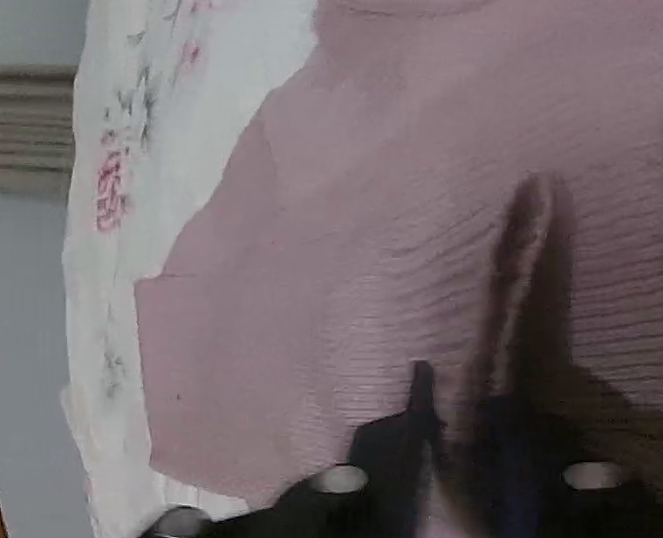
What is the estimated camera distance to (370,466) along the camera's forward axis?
9.2 cm

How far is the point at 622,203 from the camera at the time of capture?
0.098 metres

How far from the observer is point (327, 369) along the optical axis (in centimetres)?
19.7

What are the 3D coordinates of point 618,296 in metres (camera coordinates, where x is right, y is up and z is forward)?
(0.060, -0.007, 0.101)

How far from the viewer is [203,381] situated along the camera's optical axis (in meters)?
0.297

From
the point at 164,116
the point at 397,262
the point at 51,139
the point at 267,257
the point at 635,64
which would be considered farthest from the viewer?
the point at 51,139

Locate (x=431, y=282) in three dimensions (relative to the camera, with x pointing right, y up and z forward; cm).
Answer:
(2.8, -0.4, 14.9)

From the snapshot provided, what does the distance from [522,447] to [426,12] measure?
0.129 metres

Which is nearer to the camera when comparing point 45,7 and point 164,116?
point 164,116

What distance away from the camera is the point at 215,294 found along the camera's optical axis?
0.289 m

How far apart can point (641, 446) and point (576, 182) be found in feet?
0.203

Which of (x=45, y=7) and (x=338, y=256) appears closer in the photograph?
(x=338, y=256)

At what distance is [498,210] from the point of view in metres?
0.128

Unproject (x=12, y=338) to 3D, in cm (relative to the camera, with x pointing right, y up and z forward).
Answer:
(-90.3, -20.0, 128.5)

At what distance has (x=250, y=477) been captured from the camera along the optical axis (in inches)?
9.77

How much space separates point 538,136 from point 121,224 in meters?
0.519

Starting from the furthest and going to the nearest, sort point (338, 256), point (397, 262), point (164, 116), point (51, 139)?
point (51, 139)
point (164, 116)
point (338, 256)
point (397, 262)

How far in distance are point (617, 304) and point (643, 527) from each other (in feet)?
0.175

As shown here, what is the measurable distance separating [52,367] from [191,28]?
1250mm

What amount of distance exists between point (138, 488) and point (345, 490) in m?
0.586

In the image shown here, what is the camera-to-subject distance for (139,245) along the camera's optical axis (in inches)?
18.92

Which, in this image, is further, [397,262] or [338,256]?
[338,256]

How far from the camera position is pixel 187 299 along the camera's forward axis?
1.065ft
